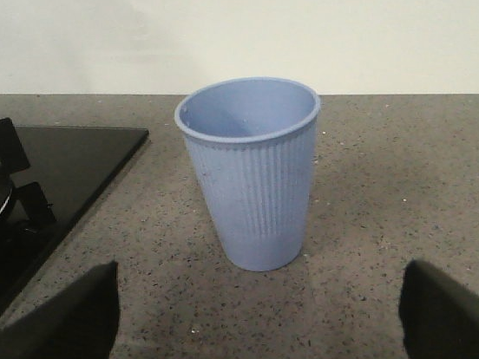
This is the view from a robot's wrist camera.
<question>Does the ribbed light blue cup measure wider than 1.3 in across? Write 1 for yes and 0 for no.</question>
<answer>1</answer>
<question>length the ribbed light blue cup please
Report lengths in inches. Round it.</question>
<answer>approx. 5 in</answer>
